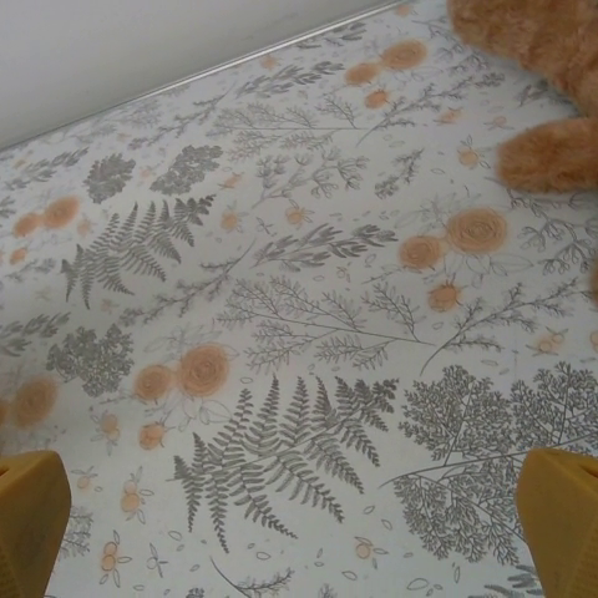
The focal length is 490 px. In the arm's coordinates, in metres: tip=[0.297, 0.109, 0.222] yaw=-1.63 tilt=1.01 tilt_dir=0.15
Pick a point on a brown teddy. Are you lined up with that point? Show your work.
Brown teddy: pixel (588, 136)
Going straight down, the gripper lands at: (416, 540)
Gap right in the picture ~ 0.138 m
Gap up in the picture ~ 0.220 m
Picture right, in the arm's axes = (cos(yaw), sin(yaw)) = (cos(-1.63), sin(-1.63)) = (-0.059, -0.998)
Picture up, in the arm's axes = (-sin(yaw), cos(yaw)) = (0.998, -0.059)
Move = gap right * picture right + gap up * picture up = 0.138 * (-0.059, -0.998) + 0.220 * (0.998, -0.059) = (0.211, -0.151) m
Target = tip + move = (0.297, 0.109) + (0.211, -0.151) = (0.508, -0.042) m
Length of the move = sqrt(0.211**2 + (-0.151)**2) = 0.259 m
Lined up (within 0.02 m)? 0.259 >= 0.02, so no
